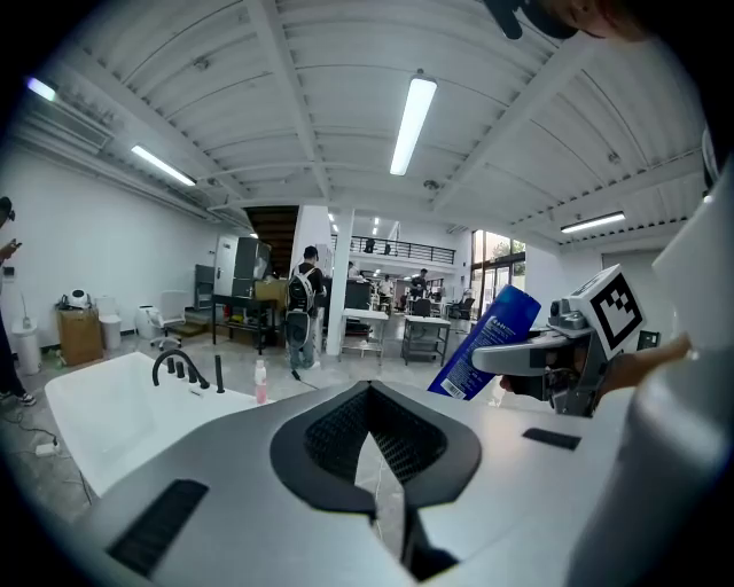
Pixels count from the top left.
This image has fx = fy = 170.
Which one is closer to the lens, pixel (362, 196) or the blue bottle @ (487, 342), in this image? the blue bottle @ (487, 342)
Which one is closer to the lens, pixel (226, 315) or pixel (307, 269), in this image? pixel (307, 269)
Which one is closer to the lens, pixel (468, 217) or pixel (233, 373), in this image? pixel (233, 373)
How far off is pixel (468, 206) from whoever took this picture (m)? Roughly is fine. ~2.9 m
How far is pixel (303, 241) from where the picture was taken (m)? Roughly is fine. ~3.3 m
